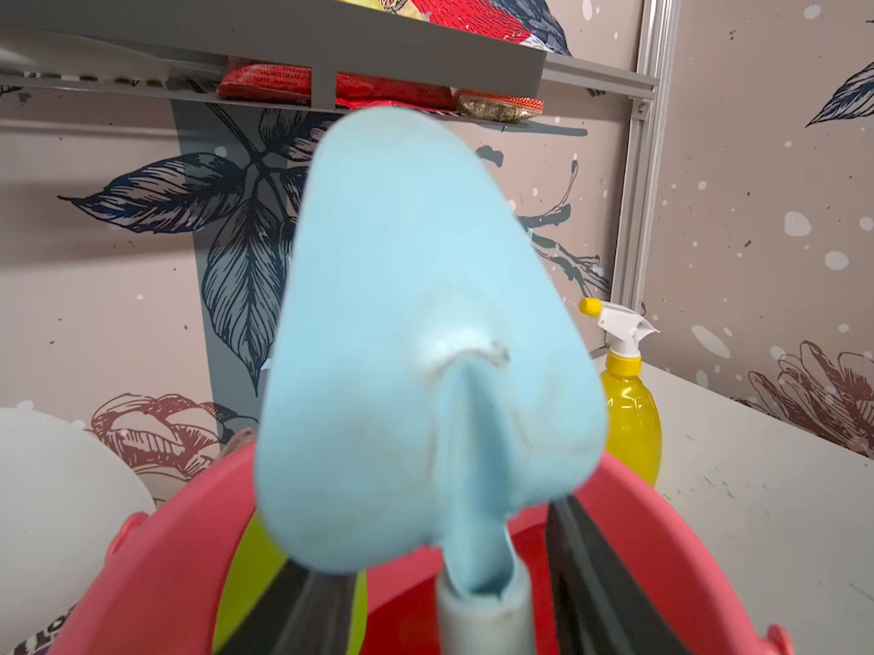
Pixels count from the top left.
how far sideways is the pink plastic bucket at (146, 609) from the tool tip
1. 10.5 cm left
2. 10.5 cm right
1.
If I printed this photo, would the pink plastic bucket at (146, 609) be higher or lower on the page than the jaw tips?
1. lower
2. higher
1.
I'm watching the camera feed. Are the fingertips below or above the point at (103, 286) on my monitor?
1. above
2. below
2.
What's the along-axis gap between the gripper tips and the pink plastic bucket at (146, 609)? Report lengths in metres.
0.017 m
